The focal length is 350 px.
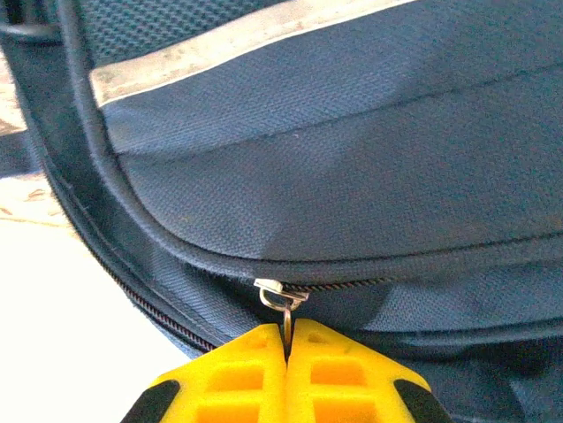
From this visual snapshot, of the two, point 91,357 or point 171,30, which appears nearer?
point 171,30

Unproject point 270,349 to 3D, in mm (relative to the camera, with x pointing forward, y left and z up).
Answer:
(75, 3, -30)

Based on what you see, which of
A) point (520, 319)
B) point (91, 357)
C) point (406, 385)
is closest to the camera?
point (406, 385)

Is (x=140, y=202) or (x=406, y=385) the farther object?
(x=140, y=202)

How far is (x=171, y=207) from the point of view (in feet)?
0.278

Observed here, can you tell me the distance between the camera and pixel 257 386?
7.3cm

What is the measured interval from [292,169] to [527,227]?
0.050m

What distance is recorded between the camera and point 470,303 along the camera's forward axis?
84 millimetres

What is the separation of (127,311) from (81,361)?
0.104 ft

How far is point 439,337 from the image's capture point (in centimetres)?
8.7

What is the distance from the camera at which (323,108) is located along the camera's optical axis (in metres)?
0.075

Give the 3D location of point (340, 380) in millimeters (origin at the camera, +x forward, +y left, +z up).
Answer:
(72, -12, -35)

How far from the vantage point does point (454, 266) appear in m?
0.073

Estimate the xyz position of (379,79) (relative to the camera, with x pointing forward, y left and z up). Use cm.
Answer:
(7.1, -2.0, 2.7)

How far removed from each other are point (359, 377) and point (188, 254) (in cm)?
4.7

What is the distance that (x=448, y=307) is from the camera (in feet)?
0.281

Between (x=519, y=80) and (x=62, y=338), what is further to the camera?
(x=62, y=338)

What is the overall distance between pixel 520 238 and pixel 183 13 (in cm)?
8.8

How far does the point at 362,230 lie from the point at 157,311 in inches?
2.62

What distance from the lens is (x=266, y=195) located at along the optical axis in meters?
0.079

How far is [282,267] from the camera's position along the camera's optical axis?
0.262 feet

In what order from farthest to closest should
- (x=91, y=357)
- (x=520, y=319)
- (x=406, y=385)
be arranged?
(x=91, y=357) → (x=520, y=319) → (x=406, y=385)
